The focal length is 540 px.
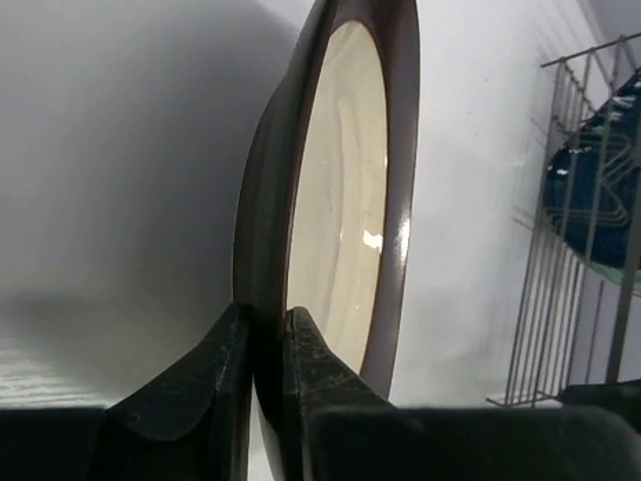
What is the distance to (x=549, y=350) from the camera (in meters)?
0.688

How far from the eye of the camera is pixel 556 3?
60.4cm

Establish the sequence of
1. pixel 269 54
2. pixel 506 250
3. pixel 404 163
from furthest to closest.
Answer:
pixel 506 250 > pixel 404 163 > pixel 269 54

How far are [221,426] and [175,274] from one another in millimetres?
164

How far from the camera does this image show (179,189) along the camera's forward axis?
0.746 feet

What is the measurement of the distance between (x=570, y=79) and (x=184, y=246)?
0.586 m

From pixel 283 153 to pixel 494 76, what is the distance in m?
0.410

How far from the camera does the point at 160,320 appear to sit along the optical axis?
0.225 meters

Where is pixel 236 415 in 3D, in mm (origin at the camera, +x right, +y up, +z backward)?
(-14, -30, -91)

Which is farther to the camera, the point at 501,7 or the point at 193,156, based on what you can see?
the point at 501,7

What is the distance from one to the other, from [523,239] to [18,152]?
0.516 m

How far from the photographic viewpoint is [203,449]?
0.059 metres

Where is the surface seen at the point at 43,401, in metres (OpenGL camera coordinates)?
(-0.100, -0.058, -0.187)

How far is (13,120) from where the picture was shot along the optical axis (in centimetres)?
17.1

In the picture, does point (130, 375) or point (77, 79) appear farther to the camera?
point (130, 375)

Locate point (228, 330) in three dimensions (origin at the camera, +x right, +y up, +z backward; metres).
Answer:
(-0.020, -0.019, -0.115)

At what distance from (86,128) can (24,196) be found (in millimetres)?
33

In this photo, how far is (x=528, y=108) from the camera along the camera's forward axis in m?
0.561

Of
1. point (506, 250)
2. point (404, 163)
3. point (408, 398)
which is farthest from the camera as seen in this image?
point (506, 250)

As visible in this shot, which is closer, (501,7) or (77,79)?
(77,79)

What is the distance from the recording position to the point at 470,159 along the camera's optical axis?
0.460m

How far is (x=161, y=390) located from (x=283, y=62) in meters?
0.218

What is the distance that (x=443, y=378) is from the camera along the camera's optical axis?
1.504 ft
